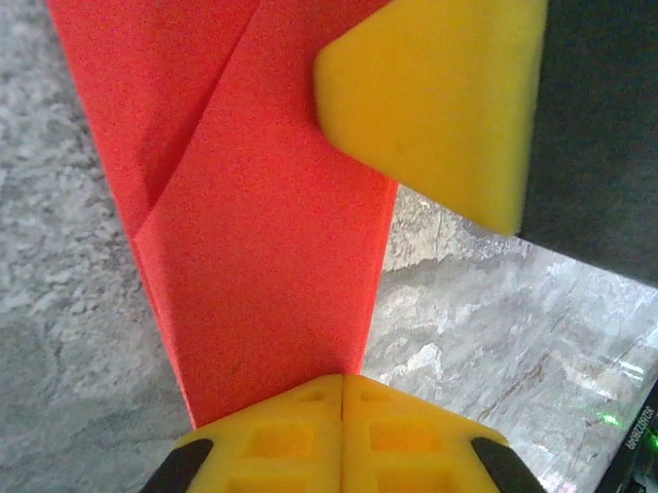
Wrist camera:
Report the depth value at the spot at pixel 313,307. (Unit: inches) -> Somewhere near 3.2 in.
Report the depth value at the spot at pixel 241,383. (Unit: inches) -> Somewhere near 2.9 in.
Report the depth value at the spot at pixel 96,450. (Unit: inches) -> Somewhere near 2.5 in.
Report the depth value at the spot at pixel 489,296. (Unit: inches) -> Somewhere near 5.1 in.
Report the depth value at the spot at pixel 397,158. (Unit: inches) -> Somewhere near 2.3 in.
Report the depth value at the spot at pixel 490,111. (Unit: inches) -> Somewhere near 1.8 in.
